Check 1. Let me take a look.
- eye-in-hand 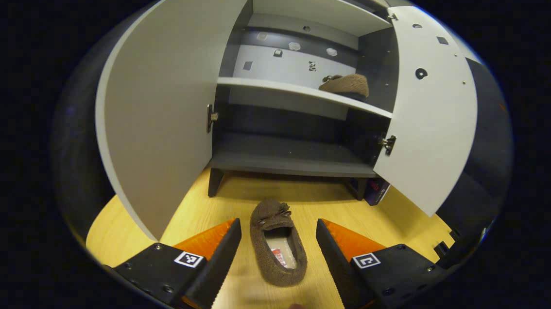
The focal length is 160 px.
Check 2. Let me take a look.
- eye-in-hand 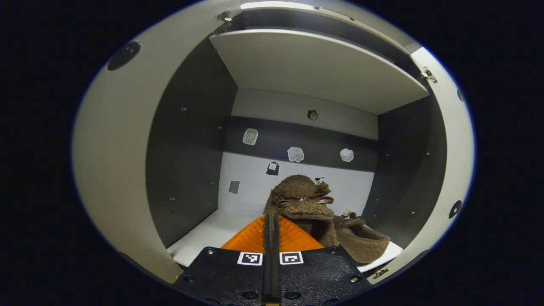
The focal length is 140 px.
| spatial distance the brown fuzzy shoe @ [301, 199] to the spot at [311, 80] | 31.2 centimetres |
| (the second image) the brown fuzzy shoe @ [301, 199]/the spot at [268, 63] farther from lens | the spot at [268, 63] |
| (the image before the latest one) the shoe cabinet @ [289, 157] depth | 40.9 centimetres |
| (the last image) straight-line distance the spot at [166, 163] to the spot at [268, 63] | 30.1 centimetres |
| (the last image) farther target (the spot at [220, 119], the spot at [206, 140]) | the spot at [220, 119] |
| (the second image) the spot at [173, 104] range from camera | 13.5 centimetres |
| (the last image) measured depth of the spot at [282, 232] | 9.7 centimetres |
